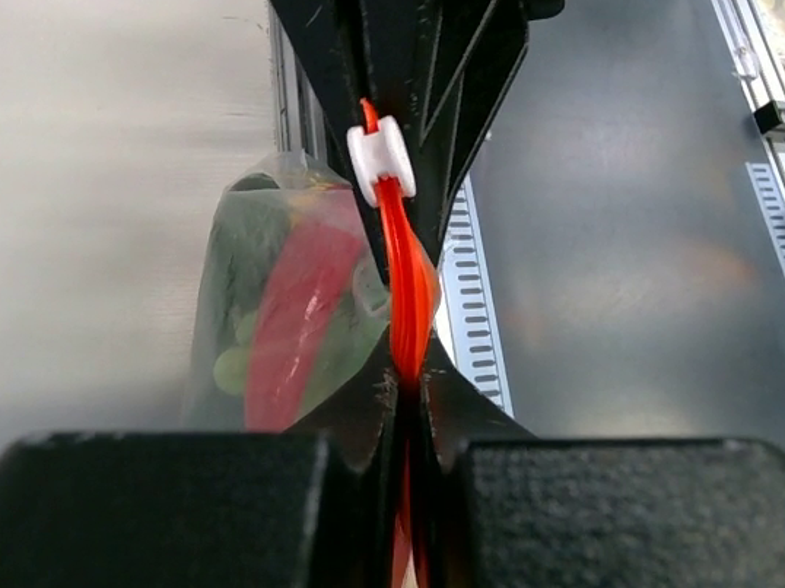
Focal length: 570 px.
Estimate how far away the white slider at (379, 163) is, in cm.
11.2
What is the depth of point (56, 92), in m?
0.391
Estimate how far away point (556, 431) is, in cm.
42.2
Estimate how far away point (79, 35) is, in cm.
41.1
